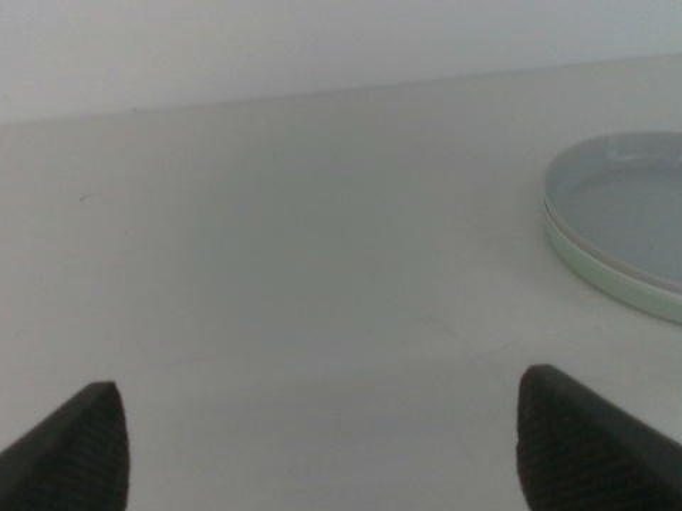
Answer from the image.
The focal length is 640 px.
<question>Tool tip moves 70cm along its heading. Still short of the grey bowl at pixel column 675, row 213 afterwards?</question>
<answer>no</answer>
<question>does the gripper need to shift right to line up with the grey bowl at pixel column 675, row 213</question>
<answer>yes</answer>
